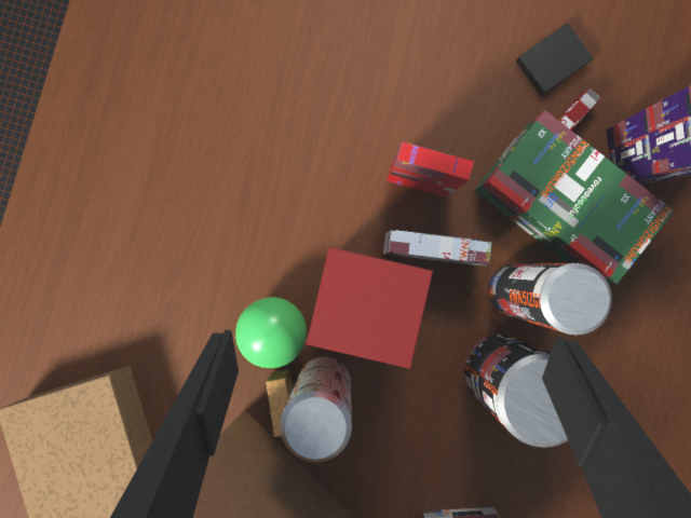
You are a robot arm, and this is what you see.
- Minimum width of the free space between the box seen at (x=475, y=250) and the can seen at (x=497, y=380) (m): 0.07
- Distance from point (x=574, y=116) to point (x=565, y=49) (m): 0.07
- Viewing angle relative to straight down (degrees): 1
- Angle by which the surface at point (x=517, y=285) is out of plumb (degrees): 0
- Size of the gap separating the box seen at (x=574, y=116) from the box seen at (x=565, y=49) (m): 0.02
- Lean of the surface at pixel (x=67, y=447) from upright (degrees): 90
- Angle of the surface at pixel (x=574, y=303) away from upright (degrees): 90
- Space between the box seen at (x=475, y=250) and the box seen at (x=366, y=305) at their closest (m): 0.01
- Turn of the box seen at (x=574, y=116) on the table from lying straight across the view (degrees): 47
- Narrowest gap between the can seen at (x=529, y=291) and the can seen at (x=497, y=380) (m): 0.02
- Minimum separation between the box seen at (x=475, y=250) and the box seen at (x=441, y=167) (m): 0.04
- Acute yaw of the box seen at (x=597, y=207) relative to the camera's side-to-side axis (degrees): 38
